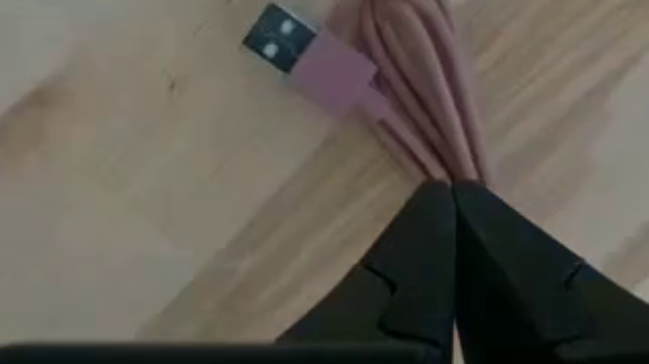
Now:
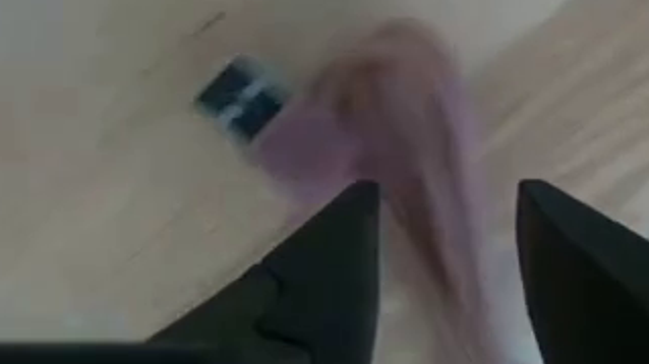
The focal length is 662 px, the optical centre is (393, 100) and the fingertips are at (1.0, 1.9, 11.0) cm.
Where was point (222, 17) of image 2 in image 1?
out of view
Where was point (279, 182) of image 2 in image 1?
[317, 105]
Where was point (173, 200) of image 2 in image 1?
[236, 130]
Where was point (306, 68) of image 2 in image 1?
[324, 8]
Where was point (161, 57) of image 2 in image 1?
[209, 12]
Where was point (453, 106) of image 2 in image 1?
[447, 30]
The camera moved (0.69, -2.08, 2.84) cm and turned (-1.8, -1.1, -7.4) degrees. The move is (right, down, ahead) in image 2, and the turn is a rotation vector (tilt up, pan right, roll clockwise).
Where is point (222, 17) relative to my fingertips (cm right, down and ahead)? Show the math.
Match in image 1: out of view, so can't triangulate
Estimated depth ~ 11.8 cm
Right of the camera = (x - centre x) * depth / focal length = (222 - 393) * 11.8 / 662 = -3.0 cm
Down from the camera = (y - centre y) * depth / focal length = (17 - 100) * 11.8 / 662 = -1.5 cm
From the fingertips = (right, down, depth) - fingertips = (-3.0, -1.5, 11.8) - (1.0, 1.9, 11.0) = (-4.0, -3.4, 0.8) cm
Between the fingers? no
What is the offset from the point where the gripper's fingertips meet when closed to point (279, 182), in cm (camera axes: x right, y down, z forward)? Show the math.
Match in image 1: (317, 105)
Lens distortion: small
Corrected for the turn = (317, 105) rotated by (1.8, 1.1, 7.4) degrees = (331, 75)
Shift in y = 75 - 182 = -107 px
Pixels from centre = 75 - 100 = -25 px
Depth = (focal length * move down - pixels from centre * move ahead) / shift = (662 * (-2.08) - (-25) * 2.84) / (-107) = (-1376.96 - (-71)) / (-107) = -1305.96 / (-107) = 12.2 cm
Right of the camera = (x - centre x) * depth / focal length = (279 - 393) * 12.2 / 662 = -2.1 cm
Down from the camera = (y - centre y) * depth / focal length = (182 - 100) * 12.2 / 662 = 1.5 cm
From the fingertips = (right, down, depth) - fingertips = (-2.1, 1.5, 12.2) - (1.0, 1.9, 11.0) = (-3.1, -0.4, 1.2) cm
Between the fingers? maybe
